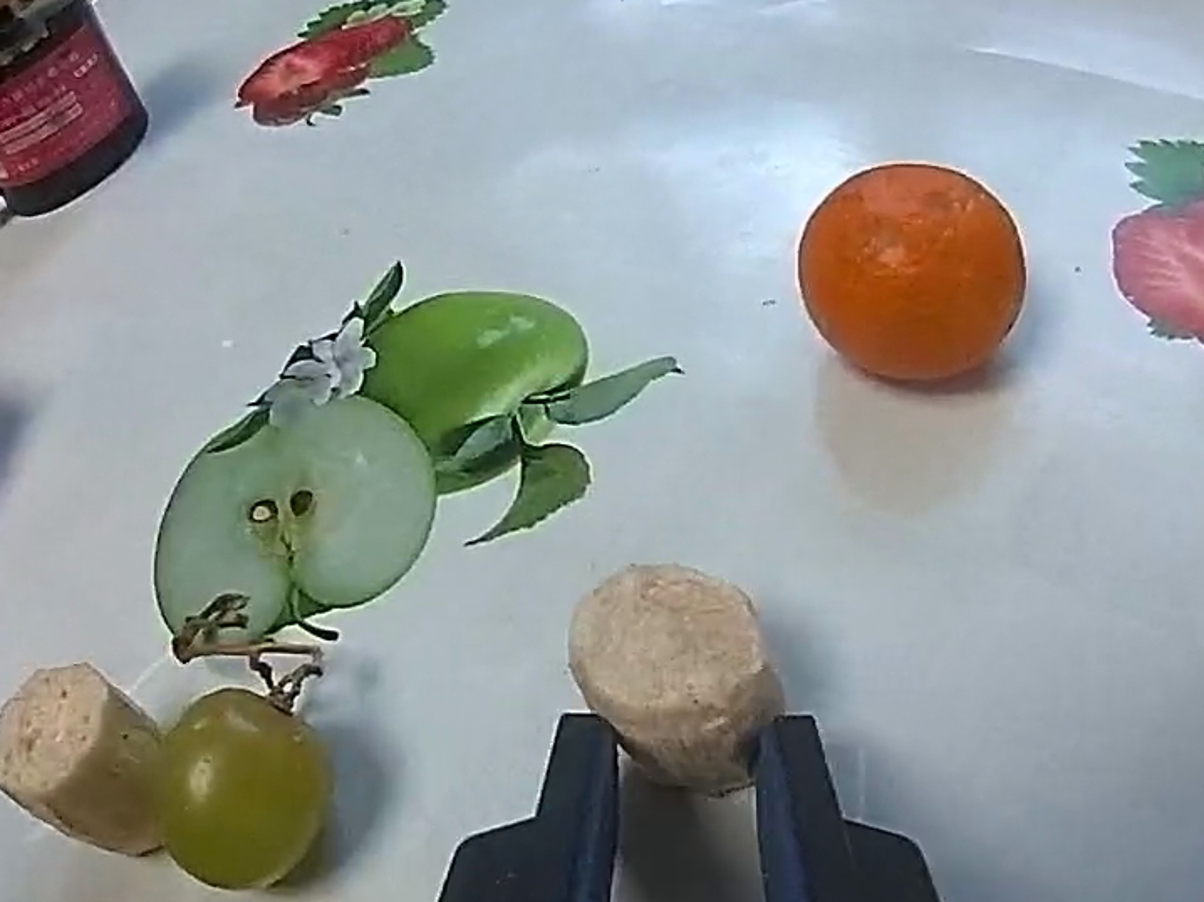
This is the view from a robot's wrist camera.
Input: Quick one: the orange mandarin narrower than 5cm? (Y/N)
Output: Y.
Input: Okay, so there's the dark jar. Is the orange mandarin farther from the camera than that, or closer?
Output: Closer.
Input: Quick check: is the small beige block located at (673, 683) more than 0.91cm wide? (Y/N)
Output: Y.
